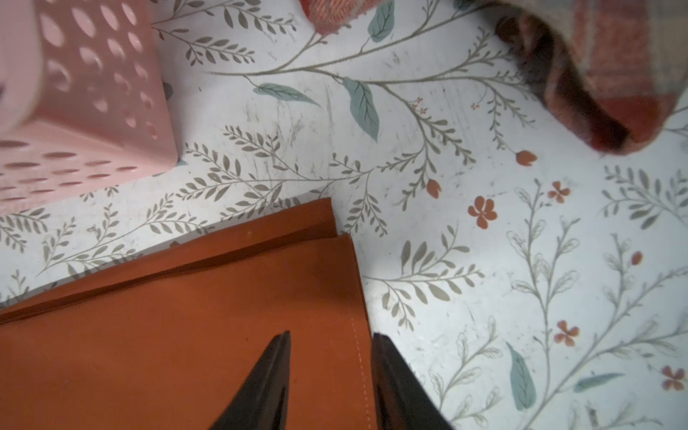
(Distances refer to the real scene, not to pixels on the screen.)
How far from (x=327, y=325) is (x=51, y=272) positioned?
17.6 centimetres

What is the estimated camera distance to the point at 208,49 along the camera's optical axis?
156 mm

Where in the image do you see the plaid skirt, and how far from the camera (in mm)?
(614,56), 115 mm

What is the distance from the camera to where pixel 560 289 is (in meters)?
0.15

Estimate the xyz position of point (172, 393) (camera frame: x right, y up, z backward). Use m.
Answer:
(-0.097, -0.101, -0.143)

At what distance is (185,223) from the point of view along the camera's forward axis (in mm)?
152

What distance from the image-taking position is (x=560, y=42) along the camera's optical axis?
11.8 cm

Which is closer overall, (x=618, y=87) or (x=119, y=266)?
(x=618, y=87)

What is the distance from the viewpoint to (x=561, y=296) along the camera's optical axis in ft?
0.48

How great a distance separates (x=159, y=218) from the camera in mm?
153

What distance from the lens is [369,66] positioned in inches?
6.20

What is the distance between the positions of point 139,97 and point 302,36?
0.10m

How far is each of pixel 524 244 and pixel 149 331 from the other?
0.768 feet

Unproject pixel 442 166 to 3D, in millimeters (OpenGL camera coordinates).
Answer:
(68, 27, -153)

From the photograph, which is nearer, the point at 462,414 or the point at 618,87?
the point at 618,87

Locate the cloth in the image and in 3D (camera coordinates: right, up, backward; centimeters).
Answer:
(186, 334), at (-8.9, -6.9, -14.5)

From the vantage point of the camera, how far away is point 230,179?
154 millimetres

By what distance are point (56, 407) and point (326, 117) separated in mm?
231
